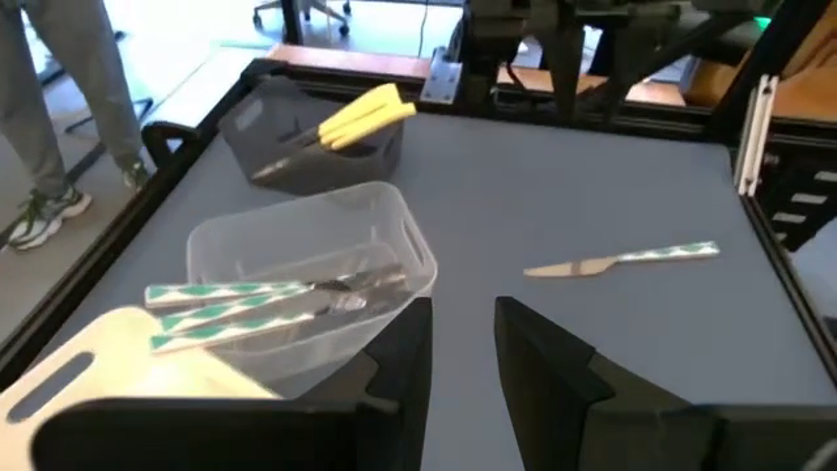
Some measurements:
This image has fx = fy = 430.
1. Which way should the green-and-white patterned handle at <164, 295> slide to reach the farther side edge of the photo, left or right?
Right
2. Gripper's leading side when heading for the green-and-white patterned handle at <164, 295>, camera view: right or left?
Left
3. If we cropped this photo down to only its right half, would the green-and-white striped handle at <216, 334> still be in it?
No
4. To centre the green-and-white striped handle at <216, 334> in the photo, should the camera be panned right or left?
Left
